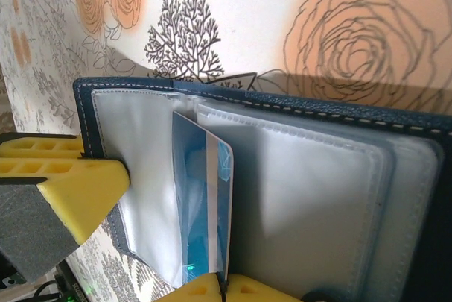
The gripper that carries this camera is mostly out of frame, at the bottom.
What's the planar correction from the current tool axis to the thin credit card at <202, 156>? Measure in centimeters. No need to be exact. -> It's 1 centimeter left and 4 centimeters up.
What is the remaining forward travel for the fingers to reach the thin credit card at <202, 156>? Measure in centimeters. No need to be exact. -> 2 centimeters in the pointing direction.
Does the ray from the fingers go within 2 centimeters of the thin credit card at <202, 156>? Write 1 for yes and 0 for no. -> 0
